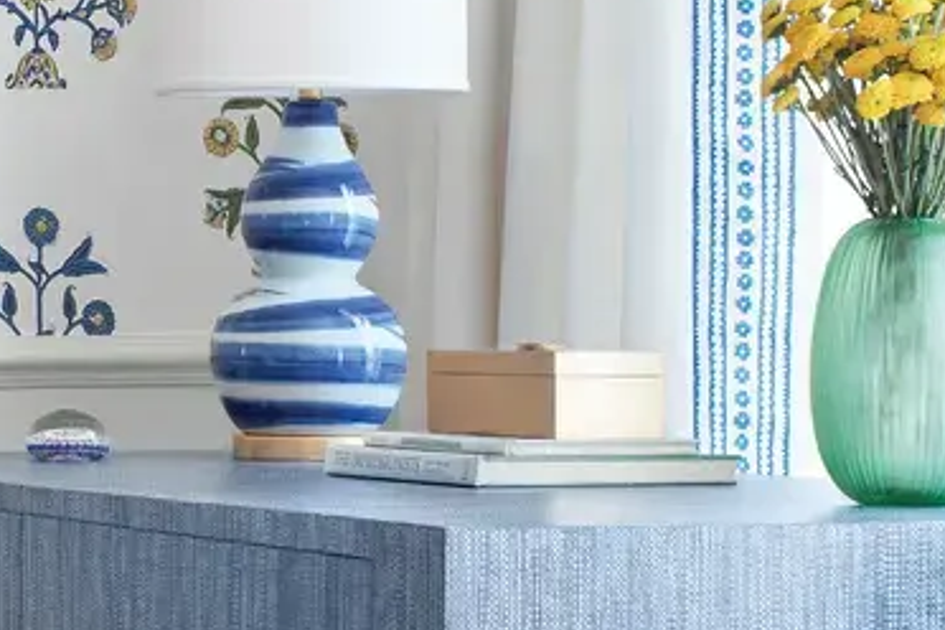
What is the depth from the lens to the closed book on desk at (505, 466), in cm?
209.6
